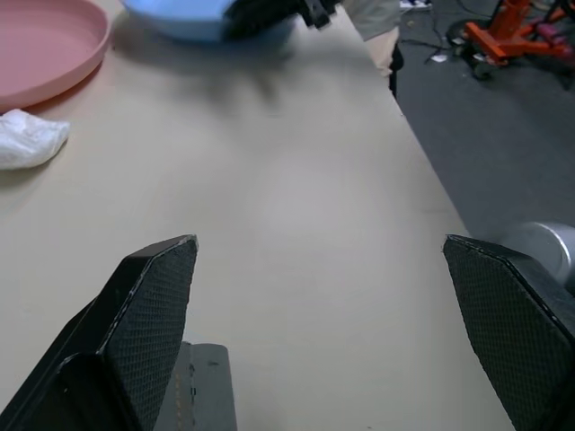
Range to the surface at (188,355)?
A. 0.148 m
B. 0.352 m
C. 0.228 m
A
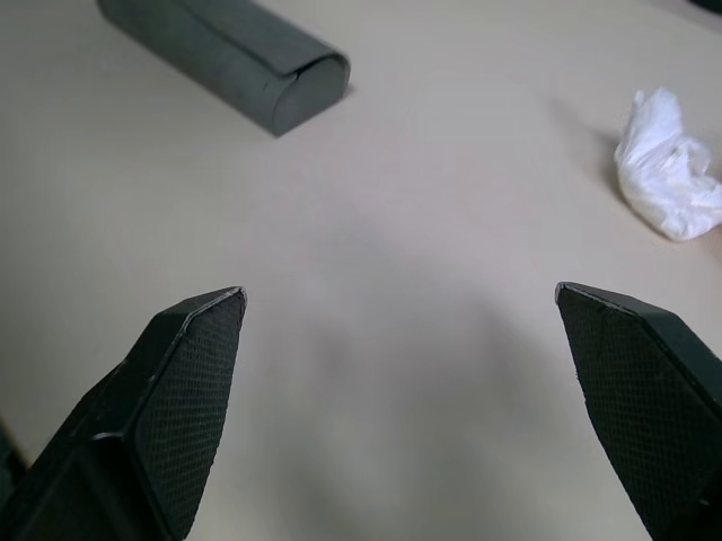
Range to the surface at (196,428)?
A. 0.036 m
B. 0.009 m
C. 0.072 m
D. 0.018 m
C
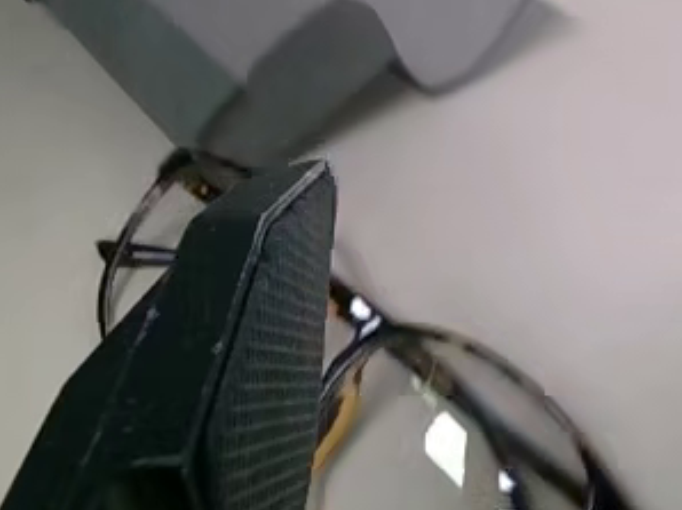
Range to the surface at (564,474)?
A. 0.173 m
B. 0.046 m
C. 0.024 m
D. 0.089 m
A
